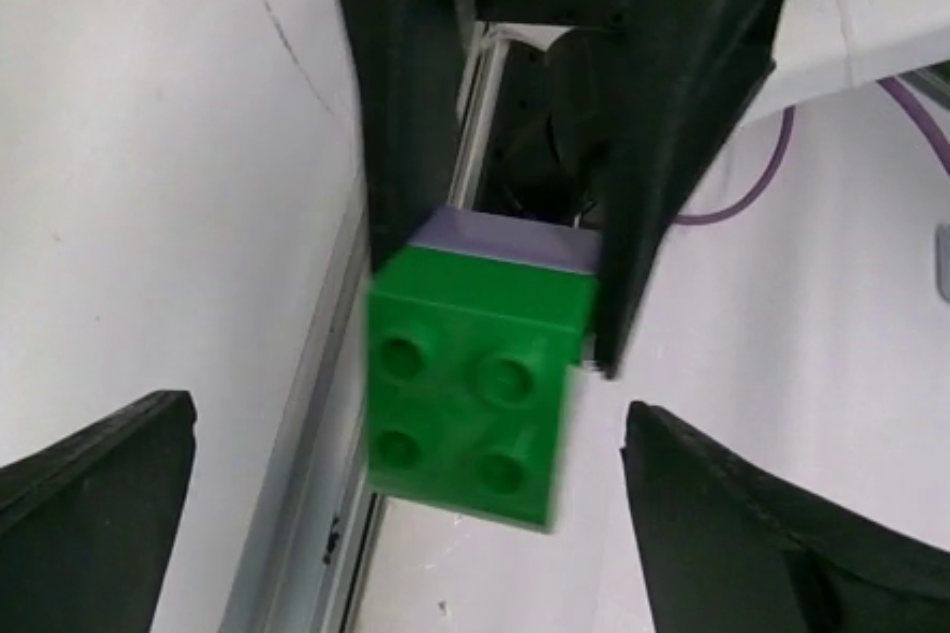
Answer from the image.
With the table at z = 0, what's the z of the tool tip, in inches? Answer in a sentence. The tips are 11.8 inches up.
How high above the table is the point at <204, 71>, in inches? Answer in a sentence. Its height is 0.0 inches.
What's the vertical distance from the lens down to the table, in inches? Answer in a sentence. It's 17.1 inches up.
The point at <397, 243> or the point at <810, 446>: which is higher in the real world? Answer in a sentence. It's the point at <397, 243>.
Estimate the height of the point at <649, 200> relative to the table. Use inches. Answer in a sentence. It's 13.5 inches up.
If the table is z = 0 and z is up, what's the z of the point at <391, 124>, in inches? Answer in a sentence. Its height is 12.7 inches.
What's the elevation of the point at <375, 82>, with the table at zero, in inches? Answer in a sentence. Its height is 12.7 inches.
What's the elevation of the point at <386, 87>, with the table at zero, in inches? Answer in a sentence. Its height is 12.8 inches.
